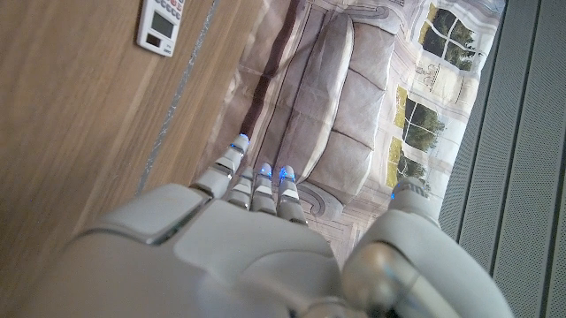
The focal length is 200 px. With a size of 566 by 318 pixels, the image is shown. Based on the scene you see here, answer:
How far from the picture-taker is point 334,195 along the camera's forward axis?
23.19 inches

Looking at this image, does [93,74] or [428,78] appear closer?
[93,74]

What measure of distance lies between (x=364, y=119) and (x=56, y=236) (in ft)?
2.077

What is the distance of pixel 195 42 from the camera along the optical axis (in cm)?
28.4

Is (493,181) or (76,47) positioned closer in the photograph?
(76,47)

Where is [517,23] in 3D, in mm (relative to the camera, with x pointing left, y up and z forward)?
(-1535, 875, 1316)

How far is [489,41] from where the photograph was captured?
757 mm

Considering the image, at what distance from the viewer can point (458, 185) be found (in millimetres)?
1310

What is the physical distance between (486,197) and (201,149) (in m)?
1.554

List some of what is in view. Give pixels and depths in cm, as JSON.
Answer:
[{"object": "calculator", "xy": [163, 23], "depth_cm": 19.2}]

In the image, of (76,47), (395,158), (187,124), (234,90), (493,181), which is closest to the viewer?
(76,47)

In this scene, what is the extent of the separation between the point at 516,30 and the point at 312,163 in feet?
5.978

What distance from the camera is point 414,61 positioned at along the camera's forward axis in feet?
2.345

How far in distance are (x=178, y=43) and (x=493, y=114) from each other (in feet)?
5.870

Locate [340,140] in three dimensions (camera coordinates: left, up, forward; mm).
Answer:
(-152, 65, 551)

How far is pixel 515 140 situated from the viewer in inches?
44.39

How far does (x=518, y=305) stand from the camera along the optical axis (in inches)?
36.22

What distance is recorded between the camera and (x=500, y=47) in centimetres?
136.1
